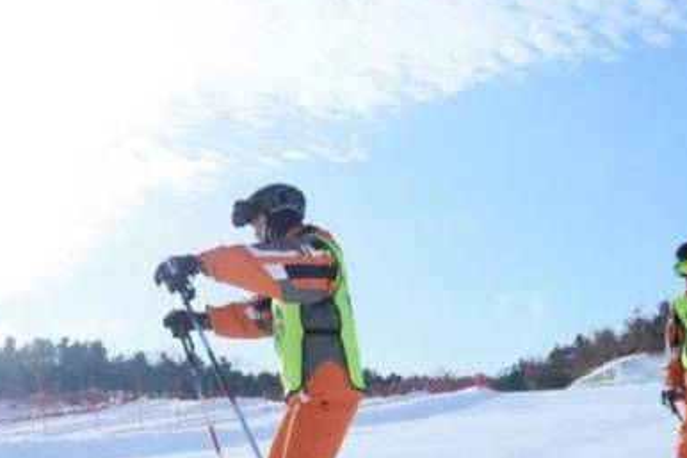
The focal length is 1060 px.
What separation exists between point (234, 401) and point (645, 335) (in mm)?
48381

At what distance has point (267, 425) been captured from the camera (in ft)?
82.6

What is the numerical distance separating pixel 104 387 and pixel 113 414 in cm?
2074

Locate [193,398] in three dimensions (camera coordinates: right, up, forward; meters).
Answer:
(-5.61, -6.32, 39.06)

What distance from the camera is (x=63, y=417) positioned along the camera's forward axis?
122ft

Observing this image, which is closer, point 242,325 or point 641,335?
point 242,325

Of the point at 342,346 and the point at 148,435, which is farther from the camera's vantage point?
the point at 148,435

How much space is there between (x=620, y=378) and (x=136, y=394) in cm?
2148

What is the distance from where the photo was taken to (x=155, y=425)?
30844mm

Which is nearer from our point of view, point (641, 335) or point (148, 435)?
point (148, 435)

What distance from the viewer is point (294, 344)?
4454 millimetres

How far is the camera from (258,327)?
522 cm

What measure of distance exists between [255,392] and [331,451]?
135 feet

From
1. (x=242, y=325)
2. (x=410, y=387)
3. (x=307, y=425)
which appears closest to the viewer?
(x=307, y=425)

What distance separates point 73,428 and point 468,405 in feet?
40.2

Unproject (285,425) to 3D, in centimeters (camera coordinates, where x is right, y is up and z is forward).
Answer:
(-25, -85, 454)

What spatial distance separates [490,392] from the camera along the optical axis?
107 feet

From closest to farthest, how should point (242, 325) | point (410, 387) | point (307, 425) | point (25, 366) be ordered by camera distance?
1. point (307, 425)
2. point (242, 325)
3. point (410, 387)
4. point (25, 366)

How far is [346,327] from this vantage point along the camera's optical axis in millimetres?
4549

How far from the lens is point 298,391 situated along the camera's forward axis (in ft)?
14.5

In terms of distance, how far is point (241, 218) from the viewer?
4.82 meters

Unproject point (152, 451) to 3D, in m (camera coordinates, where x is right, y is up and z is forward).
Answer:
(-4.09, -4.76, 22.32)

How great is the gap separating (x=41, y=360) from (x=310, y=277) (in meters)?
53.2
